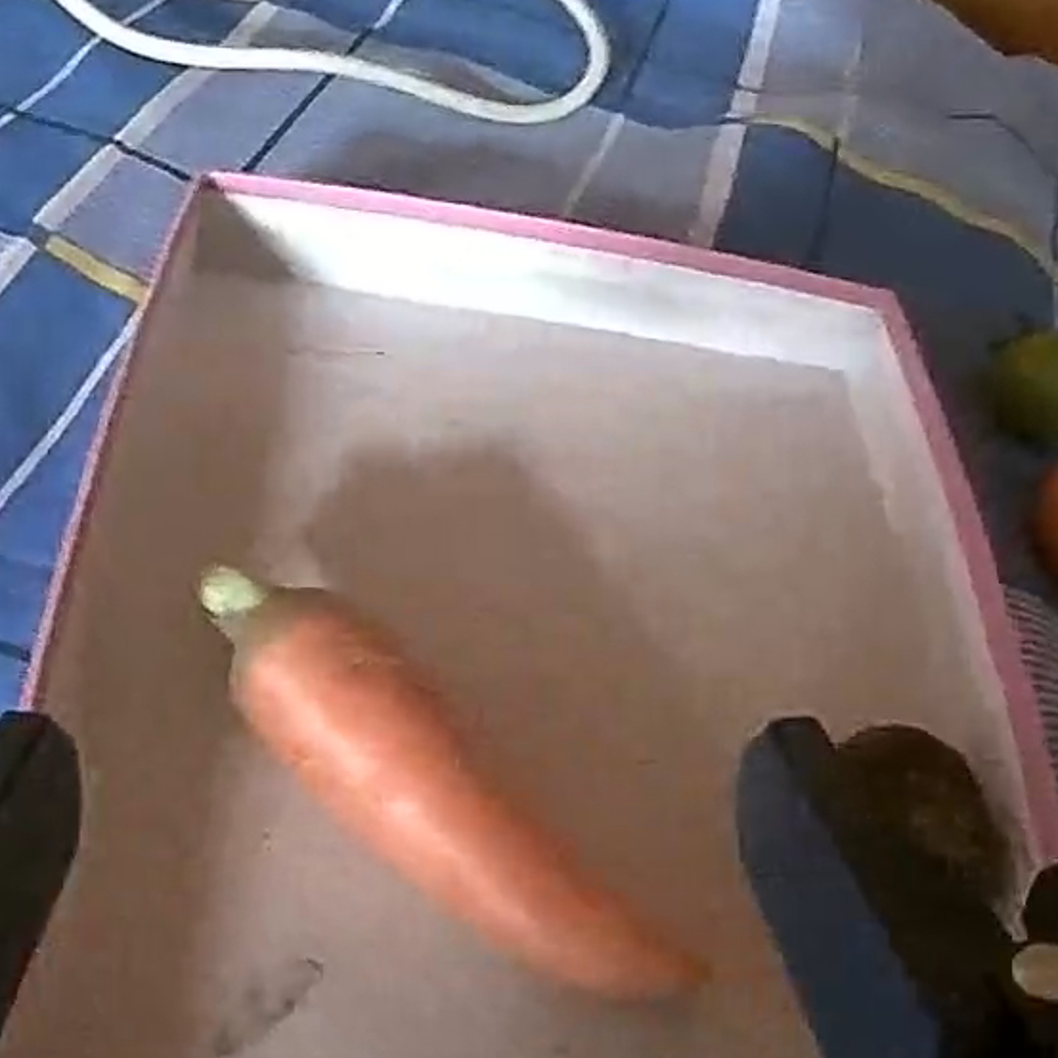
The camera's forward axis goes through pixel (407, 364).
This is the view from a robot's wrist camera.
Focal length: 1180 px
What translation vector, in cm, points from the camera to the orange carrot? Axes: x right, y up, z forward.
[0.5, -6.3, 18.3]

